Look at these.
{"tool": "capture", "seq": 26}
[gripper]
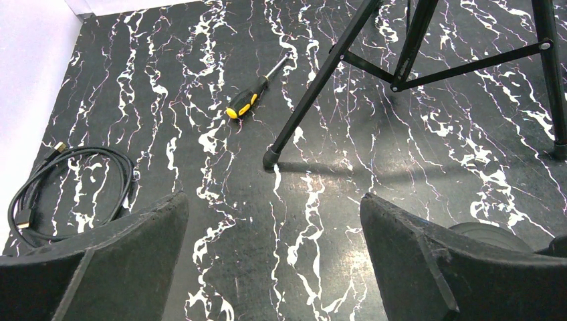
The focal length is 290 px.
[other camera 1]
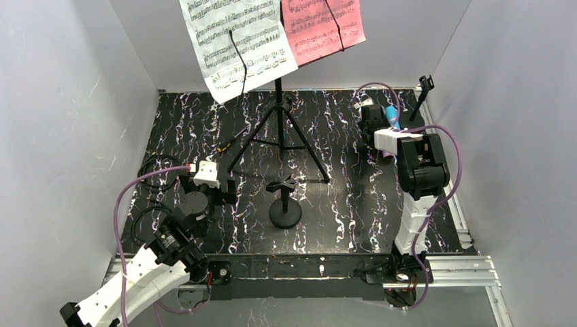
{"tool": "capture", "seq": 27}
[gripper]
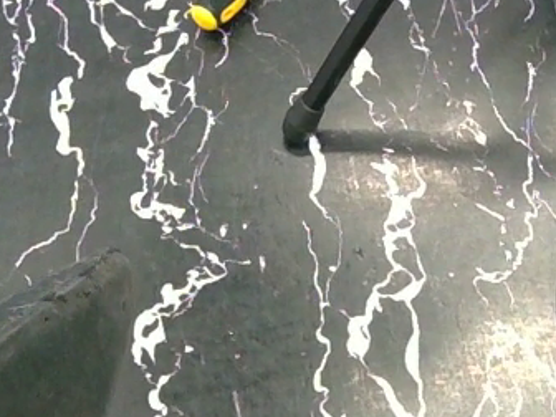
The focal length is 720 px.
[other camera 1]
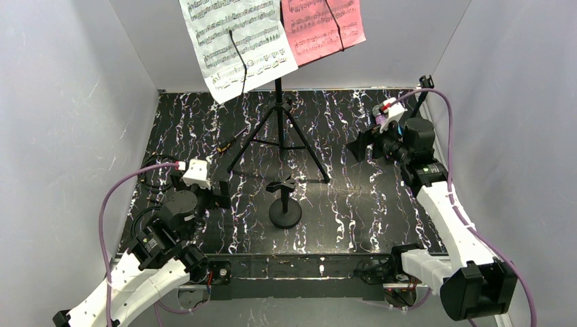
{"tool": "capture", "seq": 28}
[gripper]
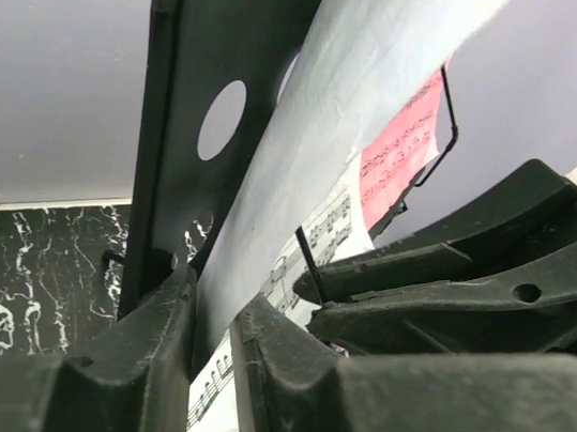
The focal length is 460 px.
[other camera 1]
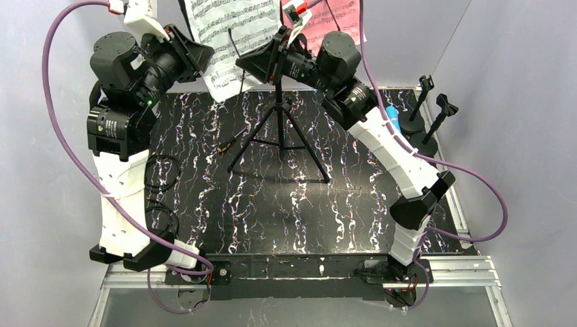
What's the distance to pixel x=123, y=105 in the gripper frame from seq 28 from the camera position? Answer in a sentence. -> The distance from the camera to pixel x=123, y=105 in the gripper frame from seq 28 comes out to 26.4 inches.
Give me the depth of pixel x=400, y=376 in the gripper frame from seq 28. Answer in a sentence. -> From the lens, pixel x=400, y=376 in the gripper frame from seq 28 is about 1.4 inches away.
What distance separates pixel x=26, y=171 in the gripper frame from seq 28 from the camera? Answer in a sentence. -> The picture puts pixel x=26, y=171 in the gripper frame from seq 28 at a depth of 26.7 inches.
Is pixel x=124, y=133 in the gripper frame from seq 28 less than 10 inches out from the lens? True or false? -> false
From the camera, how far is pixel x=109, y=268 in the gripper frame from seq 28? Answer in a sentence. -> The camera sees pixel x=109, y=268 in the gripper frame from seq 28 at a depth of 28.6 inches.
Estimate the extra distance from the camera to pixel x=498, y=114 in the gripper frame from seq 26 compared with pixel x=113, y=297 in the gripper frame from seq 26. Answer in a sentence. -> The additional distance from the camera to pixel x=498, y=114 in the gripper frame from seq 26, beyond pixel x=113, y=297 in the gripper frame from seq 26, is 12.0 inches.
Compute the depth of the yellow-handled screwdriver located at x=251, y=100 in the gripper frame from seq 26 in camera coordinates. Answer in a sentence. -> The yellow-handled screwdriver located at x=251, y=100 in the gripper frame from seq 26 appears at a camera distance of 16.4 inches.
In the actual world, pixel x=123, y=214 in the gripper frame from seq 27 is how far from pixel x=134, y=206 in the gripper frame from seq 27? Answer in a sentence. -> Measured point to point, pixel x=123, y=214 in the gripper frame from seq 27 and pixel x=134, y=206 in the gripper frame from seq 27 are 0.3 inches apart.
